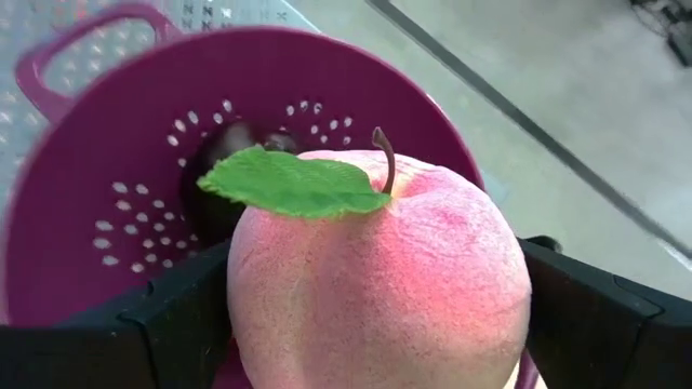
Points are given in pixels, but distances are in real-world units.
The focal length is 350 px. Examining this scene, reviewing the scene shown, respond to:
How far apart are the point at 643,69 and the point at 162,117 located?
2.467 m

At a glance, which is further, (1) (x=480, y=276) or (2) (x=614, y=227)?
(2) (x=614, y=227)

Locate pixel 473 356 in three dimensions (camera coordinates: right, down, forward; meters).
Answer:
(0.026, 0.032, 0.070)

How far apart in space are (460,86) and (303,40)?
154.4 centimetres

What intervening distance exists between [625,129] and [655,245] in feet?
1.863

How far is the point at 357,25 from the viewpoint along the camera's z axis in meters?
1.517

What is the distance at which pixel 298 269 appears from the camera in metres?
0.076

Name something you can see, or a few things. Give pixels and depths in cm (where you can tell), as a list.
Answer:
- pink peach [377,286]: 7.3 cm
- purple bowl [119,216]: 12.0 cm
- dark fruit [222,151]

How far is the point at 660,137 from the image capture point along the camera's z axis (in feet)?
5.594

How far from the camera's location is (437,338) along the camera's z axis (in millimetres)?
69

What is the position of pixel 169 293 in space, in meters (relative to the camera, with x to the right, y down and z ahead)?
(-0.035, 0.020, 0.069)

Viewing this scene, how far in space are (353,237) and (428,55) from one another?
1641 millimetres

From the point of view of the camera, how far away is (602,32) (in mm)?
1883

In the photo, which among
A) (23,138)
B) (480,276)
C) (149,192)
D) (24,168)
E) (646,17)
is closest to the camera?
(480,276)

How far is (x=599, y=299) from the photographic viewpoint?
6.7 cm

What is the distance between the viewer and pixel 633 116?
171.5cm

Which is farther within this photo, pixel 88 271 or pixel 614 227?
pixel 614 227

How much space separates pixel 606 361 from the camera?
6.7cm
